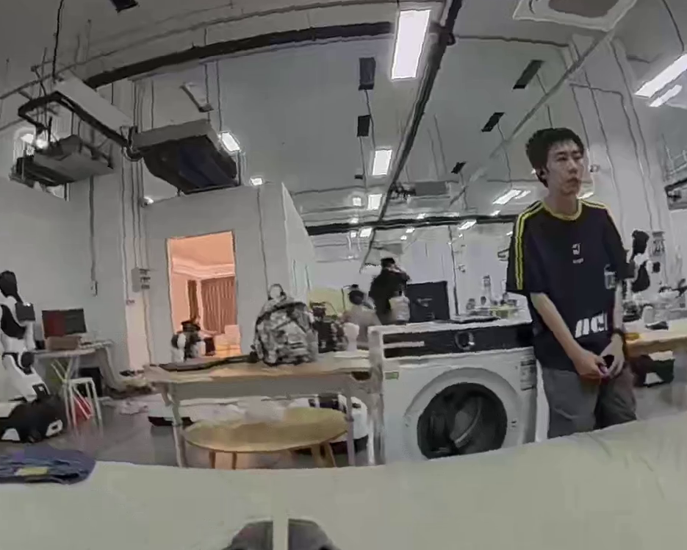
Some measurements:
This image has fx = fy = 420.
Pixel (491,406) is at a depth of 1.46 m.
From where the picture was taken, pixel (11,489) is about 0.62 m away.
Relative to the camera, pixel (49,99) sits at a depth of 3.59 m.
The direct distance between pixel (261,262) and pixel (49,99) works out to 3.81 m.
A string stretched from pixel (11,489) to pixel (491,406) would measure 1.52 m.
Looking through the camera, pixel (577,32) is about 5.64 m away.
